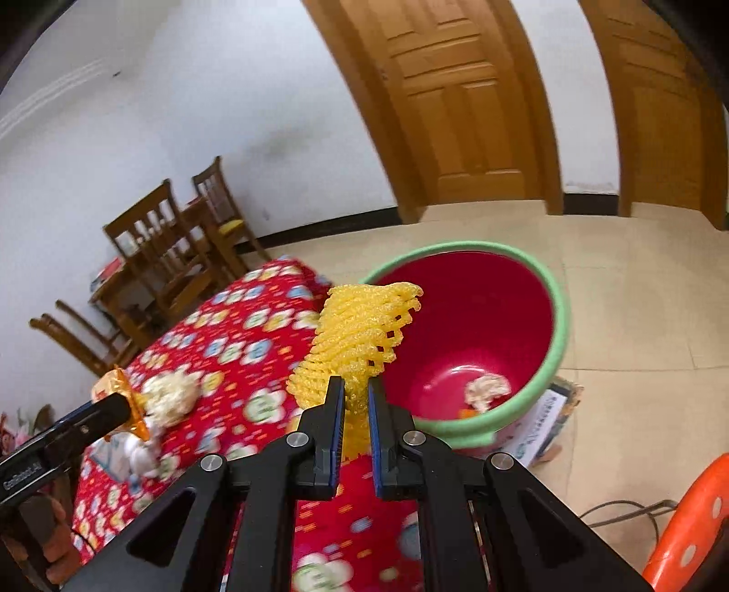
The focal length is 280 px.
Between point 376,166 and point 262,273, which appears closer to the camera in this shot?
point 262,273

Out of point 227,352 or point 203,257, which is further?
point 203,257

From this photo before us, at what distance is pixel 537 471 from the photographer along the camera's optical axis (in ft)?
1.62

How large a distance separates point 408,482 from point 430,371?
0.44m

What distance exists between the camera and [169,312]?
1137 millimetres

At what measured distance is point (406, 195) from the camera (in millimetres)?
1551

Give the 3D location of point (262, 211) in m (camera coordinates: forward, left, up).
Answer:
(2.135, 0.797, 0.831)

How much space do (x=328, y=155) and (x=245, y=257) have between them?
4.205ft

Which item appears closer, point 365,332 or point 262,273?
point 365,332

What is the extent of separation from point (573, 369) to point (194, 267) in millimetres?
1714

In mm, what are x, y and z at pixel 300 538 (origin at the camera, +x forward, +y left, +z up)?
(134, 37, -145)

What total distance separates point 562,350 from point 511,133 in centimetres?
155.6

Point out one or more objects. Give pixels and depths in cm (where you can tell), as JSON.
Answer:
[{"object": "orange stool", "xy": [688, 528]}, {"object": "yellow foam fruit net", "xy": [360, 337]}, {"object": "crumpled scrap", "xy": [486, 390], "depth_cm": 40.5}]

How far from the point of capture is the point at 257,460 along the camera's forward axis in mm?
67

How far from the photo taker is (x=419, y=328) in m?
0.42

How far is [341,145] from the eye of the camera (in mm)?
1465

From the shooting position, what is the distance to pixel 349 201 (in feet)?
5.79

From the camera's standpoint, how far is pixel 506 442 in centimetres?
36.1
